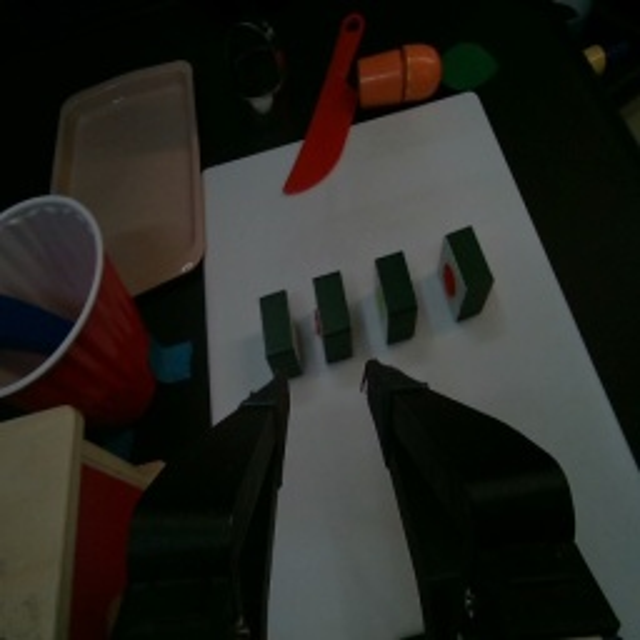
What's the depth of the surface at [583, 391] in this frame? -> ~22 centimetres
Which is closer: the surface at [251, 173], the surface at [18, 343]? -> The surface at [18, 343]
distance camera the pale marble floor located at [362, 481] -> I can't find the pale marble floor in this picture.
